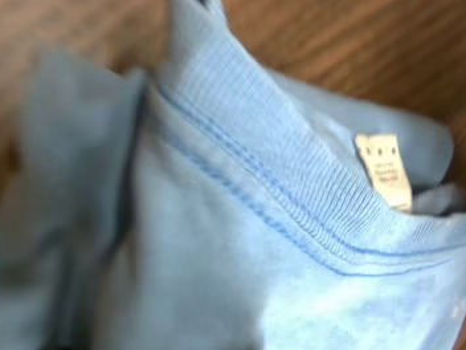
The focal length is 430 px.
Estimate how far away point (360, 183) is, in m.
0.155
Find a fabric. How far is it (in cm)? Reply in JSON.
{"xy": [197, 249], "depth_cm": 14.5}
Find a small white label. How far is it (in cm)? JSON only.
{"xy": [377, 145], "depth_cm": 16.7}
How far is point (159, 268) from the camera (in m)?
0.142
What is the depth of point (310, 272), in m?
0.161
